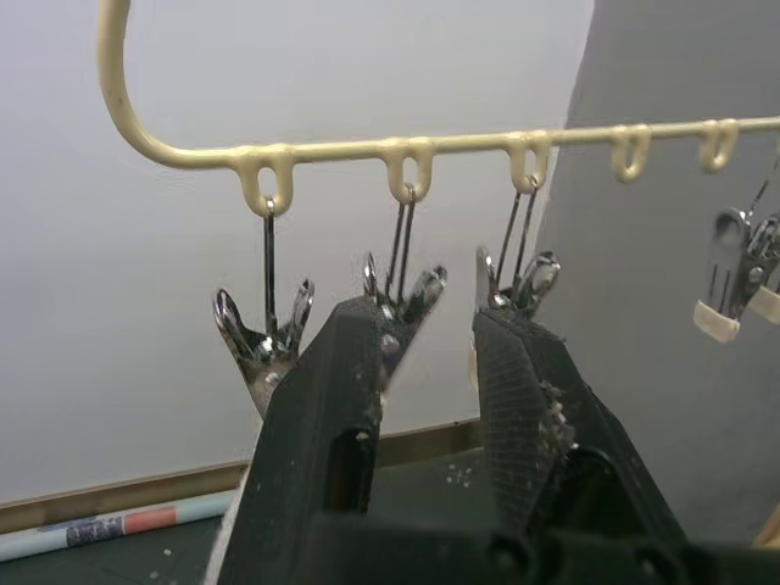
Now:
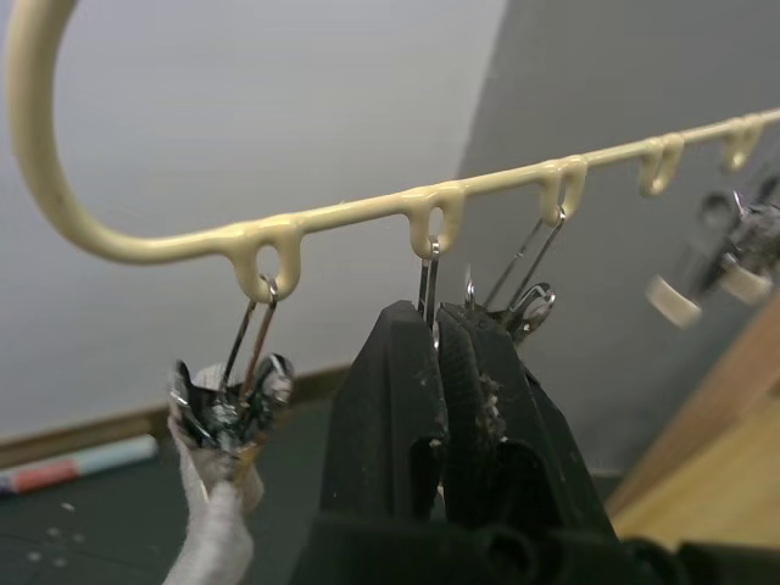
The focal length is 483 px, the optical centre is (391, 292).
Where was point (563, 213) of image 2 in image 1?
moved
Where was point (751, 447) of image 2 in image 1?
out of view
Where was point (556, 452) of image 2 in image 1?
on the gripper
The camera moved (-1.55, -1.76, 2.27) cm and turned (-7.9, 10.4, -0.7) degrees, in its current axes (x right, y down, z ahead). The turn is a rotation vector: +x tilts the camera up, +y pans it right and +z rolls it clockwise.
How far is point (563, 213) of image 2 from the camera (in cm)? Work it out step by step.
In image 1: it moved, so can't triangulate
Depth by eye ≈ 14.9 cm
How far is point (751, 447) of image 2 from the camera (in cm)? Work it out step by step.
In image 1: out of view, so can't triangulate
Depth by eye ≈ 36.1 cm
